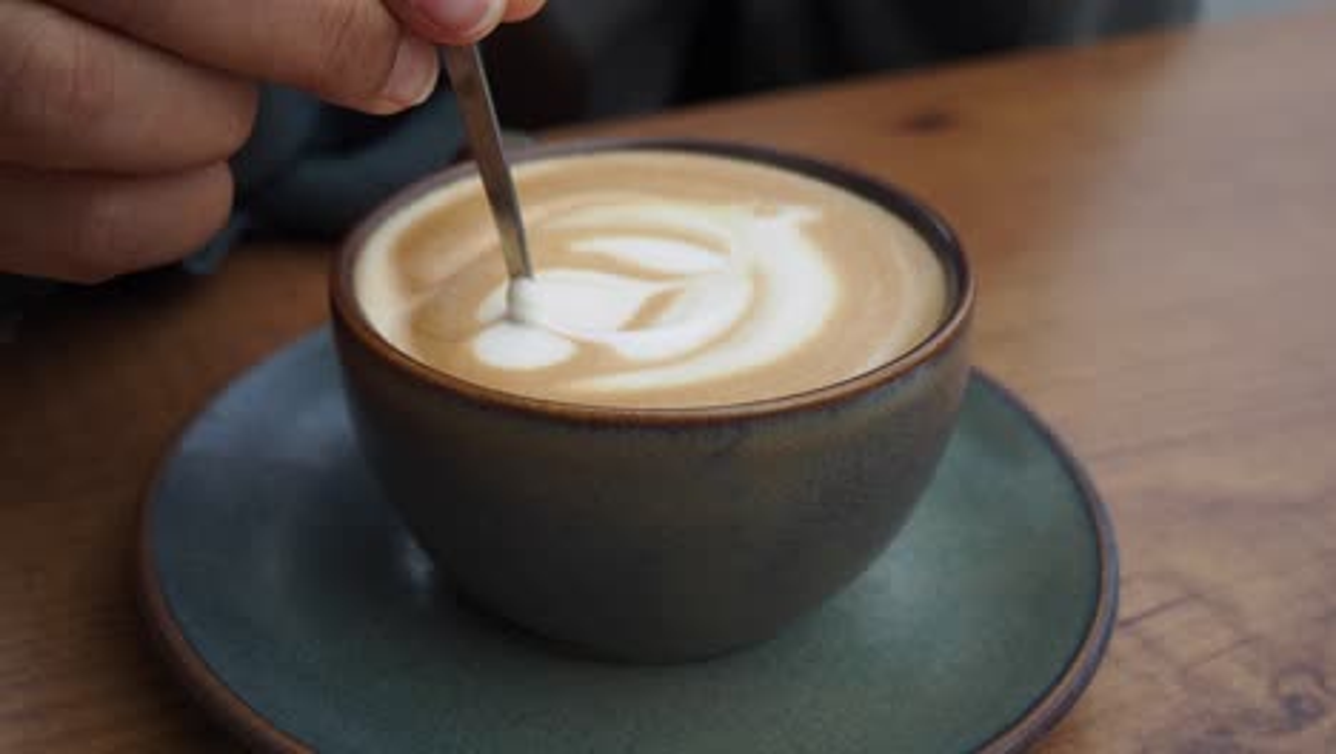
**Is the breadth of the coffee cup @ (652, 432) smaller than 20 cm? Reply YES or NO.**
YES.

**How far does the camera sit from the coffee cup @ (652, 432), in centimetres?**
I'd say 29.8 cm.

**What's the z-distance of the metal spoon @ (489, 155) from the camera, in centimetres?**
Looks like 34.5 cm.

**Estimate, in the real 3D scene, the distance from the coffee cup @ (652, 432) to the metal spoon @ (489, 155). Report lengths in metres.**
Looks like 0.071 m.

